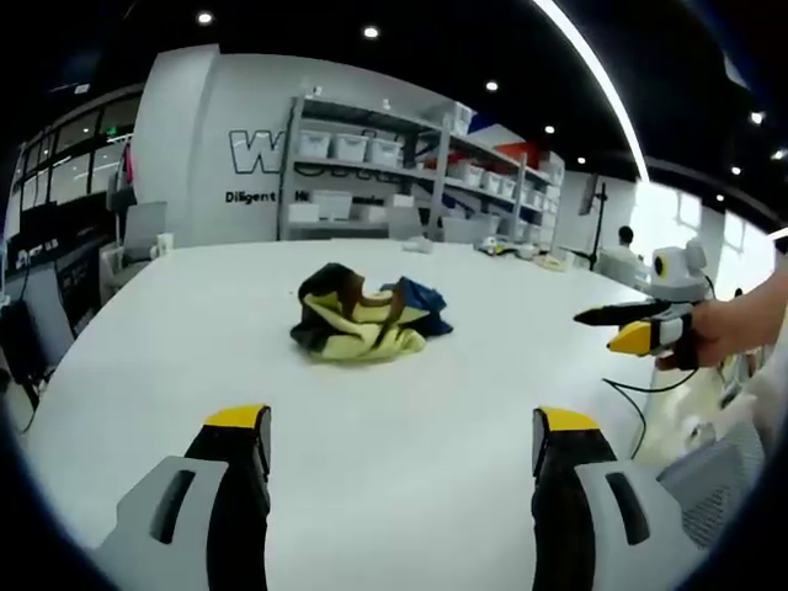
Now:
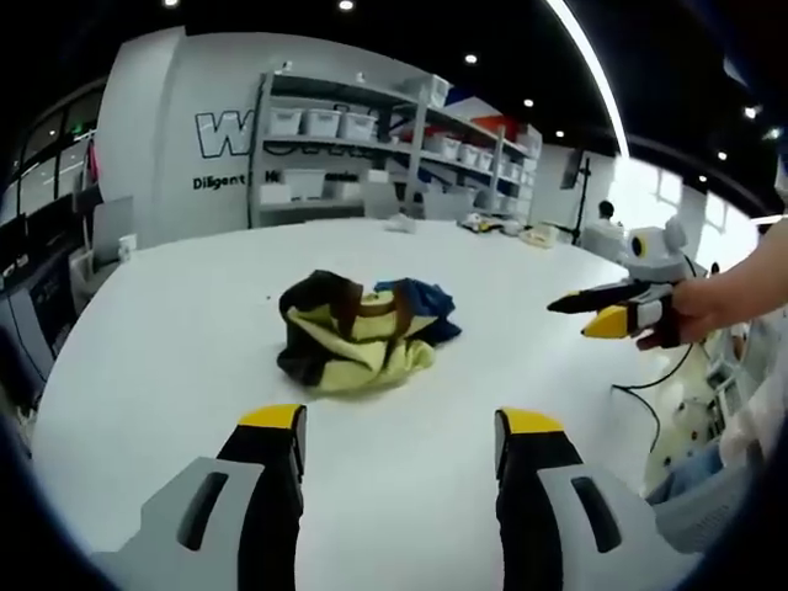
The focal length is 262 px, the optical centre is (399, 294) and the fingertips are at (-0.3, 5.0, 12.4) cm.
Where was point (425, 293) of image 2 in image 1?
[418, 291]
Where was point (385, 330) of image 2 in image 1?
[381, 317]
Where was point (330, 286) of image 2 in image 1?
[338, 274]
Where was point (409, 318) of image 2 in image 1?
[401, 307]
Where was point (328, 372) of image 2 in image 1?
[330, 344]
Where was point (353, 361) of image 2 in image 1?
[352, 335]
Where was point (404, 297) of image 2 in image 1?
[399, 291]
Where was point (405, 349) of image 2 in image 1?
[397, 333]
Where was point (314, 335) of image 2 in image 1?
[323, 315]
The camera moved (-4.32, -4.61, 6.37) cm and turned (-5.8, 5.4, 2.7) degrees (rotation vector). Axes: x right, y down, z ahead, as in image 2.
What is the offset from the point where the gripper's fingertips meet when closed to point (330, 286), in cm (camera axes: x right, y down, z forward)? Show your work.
In image 1: (338, 274)
Lens distortion: small
Without the rotation = (338, 274) rotated by (5.8, -5.4, -2.7) degrees = (309, 250)
Disparity in y = 250 - 286 = -36 px
Pixels from centre = 250 - 294 = -44 px
Depth = (focal length * move down - pixels from centre * move ahead) / disparity = (262 * (-4.61) - (-44) * 6.37) / (-36) = (-1207.82 - (-280.28)) / (-36) = -927.54 / (-36) = 25.8 cm
Right of the camera = (x - centre x) * depth / focal length = (330 - 399) * 25.8 / 262 = -6.8 cm
Down from the camera = (y - centre y) * depth / focal length = (286 - 294) * 25.8 / 262 = -0.8 cm
From the fingertips = (right, down, depth) - fingertips = (-6.8, -0.8, 25.8) - (-0.3, 5.0, 12.4) = (-6.5, -5.8, 13.4) cm
Between the fingers? no
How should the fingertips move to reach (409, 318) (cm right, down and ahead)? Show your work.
In image 1: (401, 307)
Lens distortion: small
Without the rotation = (401, 307) rotated by (5.8, -5.4, -2.7) degrees = (376, 281)
Disparity in y = 281 - 318 = -37 px
Pixels from centre = 281 - 294 = -13 px
Depth = (focal length * move down - pixels from centre * move ahead) / disparity = (262 * (-4.61) - (-13) * 6.37) / (-37) = (-1207.82 - (-82.81)) / (-37) = -1125.01 / (-37) = 30.4 cm
Right of the camera = (x - centre x) * depth / focal length = (409 - 399) * 30.4 / 262 = 1.2 cm
Down from the camera = (y - centre y) * depth / focal length = (318 - 294) * 30.4 / 262 = 2.8 cm
From the fingertips = (right, down, depth) - fingertips = (1.2, 2.8, 30.4) - (-0.3, 5.0, 12.4) = (1.5, -2.2, 18.0) cm
Between the fingers? no
